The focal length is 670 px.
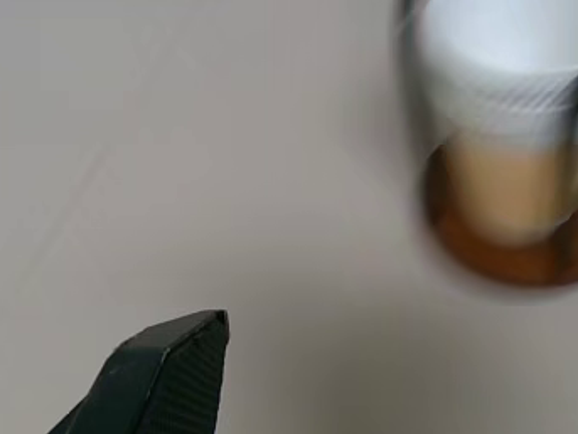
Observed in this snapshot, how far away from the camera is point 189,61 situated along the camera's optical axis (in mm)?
436

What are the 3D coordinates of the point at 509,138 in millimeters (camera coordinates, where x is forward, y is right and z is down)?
(235, 79, -28)

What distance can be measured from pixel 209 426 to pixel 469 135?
0.605ft

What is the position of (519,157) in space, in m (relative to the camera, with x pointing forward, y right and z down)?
(0.241, 0.085, -0.022)

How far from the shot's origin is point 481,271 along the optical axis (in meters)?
0.29

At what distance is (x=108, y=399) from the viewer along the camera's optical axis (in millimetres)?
70

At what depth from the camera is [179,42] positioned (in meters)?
0.45

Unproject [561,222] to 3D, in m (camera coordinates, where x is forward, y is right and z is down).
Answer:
(0.282, 0.119, 0.002)

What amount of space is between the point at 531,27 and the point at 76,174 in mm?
279

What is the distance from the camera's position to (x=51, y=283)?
0.37 meters

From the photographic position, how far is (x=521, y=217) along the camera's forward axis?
278 millimetres

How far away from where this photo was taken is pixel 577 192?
0.27 metres

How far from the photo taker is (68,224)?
1.280ft

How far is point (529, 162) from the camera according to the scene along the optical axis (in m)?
0.24
